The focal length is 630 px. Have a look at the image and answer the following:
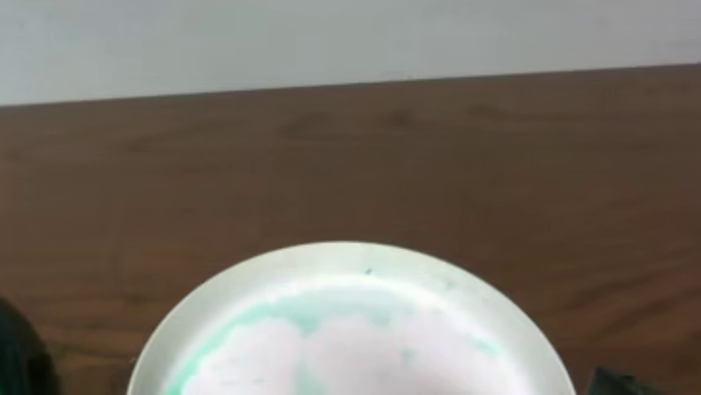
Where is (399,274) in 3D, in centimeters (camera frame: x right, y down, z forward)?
(2.4, 4.1, 33.7)

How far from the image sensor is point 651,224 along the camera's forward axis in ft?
1.407

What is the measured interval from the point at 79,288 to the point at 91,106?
0.969ft

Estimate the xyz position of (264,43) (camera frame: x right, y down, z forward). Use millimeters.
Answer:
(-84, -148, 595)

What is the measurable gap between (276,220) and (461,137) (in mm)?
188

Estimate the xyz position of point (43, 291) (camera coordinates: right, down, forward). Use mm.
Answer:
(-192, 59, 367)

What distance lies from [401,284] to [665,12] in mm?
442

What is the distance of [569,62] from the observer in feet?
2.093

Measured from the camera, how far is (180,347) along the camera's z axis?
0.989ft

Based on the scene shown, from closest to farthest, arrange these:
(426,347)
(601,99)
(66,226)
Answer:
(426,347)
(66,226)
(601,99)

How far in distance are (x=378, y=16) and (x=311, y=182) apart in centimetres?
20.3

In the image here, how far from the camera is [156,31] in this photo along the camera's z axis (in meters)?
0.578

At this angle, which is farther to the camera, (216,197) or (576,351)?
(216,197)

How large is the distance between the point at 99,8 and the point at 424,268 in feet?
1.362

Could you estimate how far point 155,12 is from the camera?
0.567m

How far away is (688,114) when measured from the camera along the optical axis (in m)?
0.563

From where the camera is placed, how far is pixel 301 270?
1.114ft

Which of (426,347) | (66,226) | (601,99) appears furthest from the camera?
(601,99)

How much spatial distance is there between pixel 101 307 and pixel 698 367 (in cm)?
31.5

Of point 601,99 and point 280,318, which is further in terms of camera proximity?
point 601,99

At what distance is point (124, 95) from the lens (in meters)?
0.610

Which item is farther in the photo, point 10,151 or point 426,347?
point 10,151

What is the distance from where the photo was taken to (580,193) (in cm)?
46.1
